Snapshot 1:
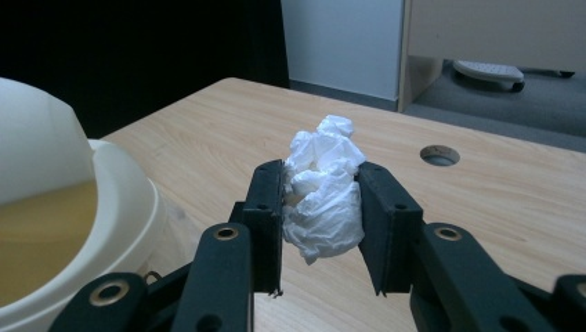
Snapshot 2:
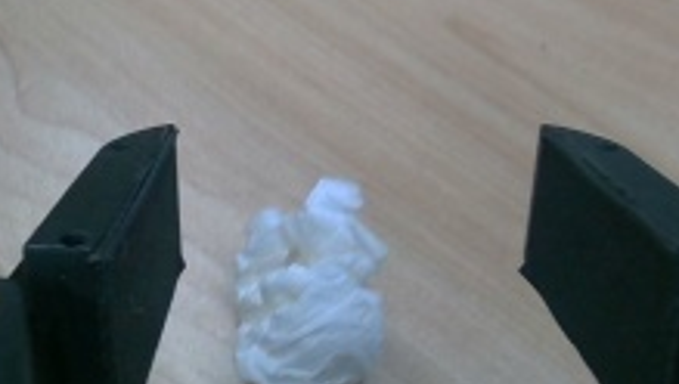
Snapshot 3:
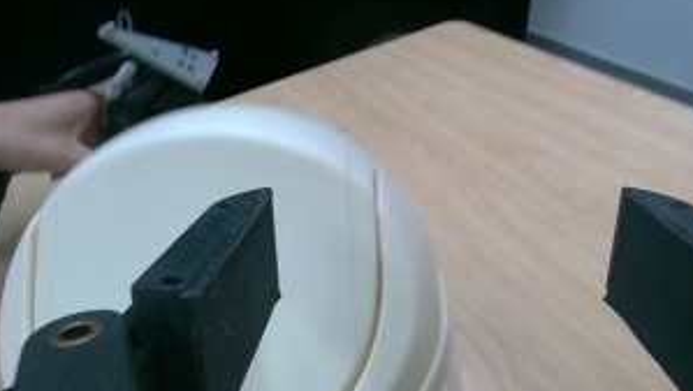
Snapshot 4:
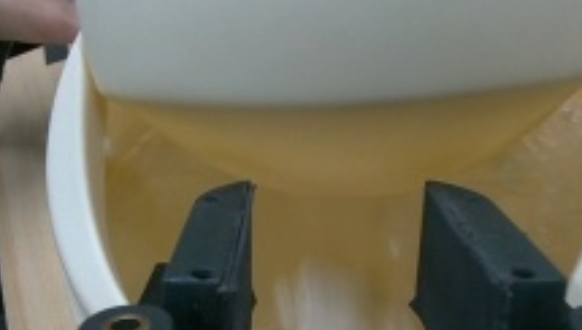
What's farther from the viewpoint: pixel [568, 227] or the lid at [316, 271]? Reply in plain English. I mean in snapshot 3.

Pixel [568, 227] is the farther one.

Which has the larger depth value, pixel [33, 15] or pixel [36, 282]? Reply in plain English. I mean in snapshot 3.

Pixel [33, 15] lies farther out.

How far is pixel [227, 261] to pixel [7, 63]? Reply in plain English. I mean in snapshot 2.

Estimated: 4 in.

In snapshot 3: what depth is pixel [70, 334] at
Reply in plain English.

About 3 in.

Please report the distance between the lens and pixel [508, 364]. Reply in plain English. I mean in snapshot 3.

It's 11 in away.

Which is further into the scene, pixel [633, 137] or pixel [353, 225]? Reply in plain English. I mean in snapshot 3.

Pixel [633, 137] lies farther out.

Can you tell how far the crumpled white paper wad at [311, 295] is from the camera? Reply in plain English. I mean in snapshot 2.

Somewhere near 5 in.

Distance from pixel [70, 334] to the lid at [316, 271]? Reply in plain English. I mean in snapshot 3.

It comes to 3 in.

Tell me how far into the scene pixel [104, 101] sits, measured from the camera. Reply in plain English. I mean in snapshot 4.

Approximately 4 in.

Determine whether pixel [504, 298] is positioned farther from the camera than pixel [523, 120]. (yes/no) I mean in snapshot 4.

no

